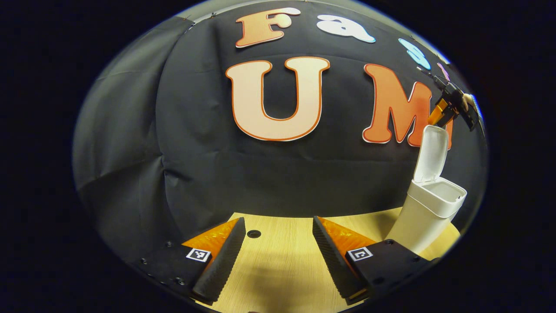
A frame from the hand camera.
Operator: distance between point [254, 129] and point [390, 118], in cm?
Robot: Roughly 45.4 cm.
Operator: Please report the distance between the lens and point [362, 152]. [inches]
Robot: Roughly 15.9 in.
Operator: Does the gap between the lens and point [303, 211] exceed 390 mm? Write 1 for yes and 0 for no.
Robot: 1
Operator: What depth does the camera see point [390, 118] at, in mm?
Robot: Roughly 331 mm.
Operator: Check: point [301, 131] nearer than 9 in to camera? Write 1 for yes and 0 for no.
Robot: 0
